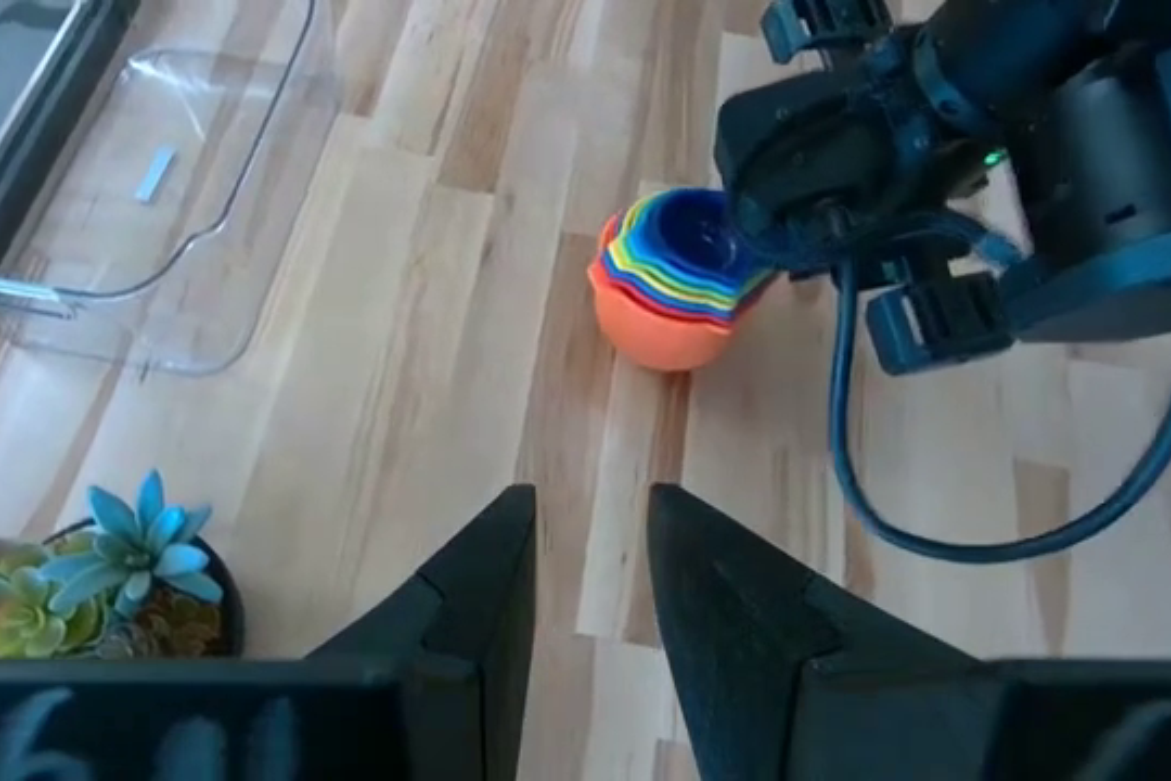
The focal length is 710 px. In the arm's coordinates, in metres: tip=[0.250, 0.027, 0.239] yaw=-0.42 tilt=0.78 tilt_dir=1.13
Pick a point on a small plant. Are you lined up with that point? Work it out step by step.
Small plant: at (137, 554)
Where the gripper would land if it went straight down: (548, 657)
Gap right in the image: about -0.156 m
Gap up in the image: about 0.027 m
Image right, in the arm's axes = (cos(yaw), sin(yaw)) = (cos(-0.42), sin(-0.42)) = (0.913, -0.408)
Image up, in the arm's axes = (-sin(yaw), cos(yaw)) = (0.408, 0.913)
Move = gap right * image right + gap up * image up = -0.156 * (0.913, -0.408) + 0.027 * (0.408, 0.913) = (-0.131, 0.088) m
New position = tip + move = (0.250, 0.027) + (-0.131, 0.088) = (0.119, 0.115) m
Distance to move = sqrt((-0.131)^2 + 0.088^2) = 0.158 m
Lined up (within 0.02 m)? 0.158 >= 0.02, so no
